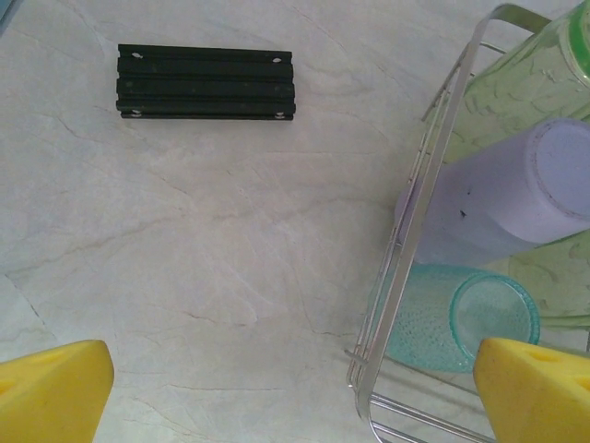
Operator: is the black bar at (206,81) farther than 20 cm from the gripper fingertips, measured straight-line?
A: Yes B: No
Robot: A: Yes
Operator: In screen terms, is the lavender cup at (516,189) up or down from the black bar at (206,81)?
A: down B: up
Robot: A: down
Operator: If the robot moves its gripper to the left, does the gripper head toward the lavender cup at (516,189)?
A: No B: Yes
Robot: A: No
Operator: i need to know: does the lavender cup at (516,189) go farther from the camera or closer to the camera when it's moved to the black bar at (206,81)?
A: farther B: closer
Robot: A: farther
